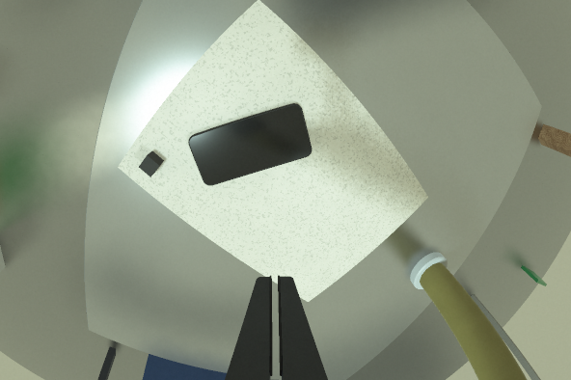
Is the phone @ <251, 144> within a radius of 22 in around the gripper fingertips? Reply YES or NO.
=> YES
What distance separates the cube @ <150, 163> from the camera, in inches? A rough figure will do.
=> 12 in
With 7 in more along my pointing direction, would I still be short of the surface at <140, 152>? Reply YES or NO.
=> YES
State the distance between the gripper fingertips and the surface at <227, 116>. Answer in inches. A rough figure will do.
=> 10 in
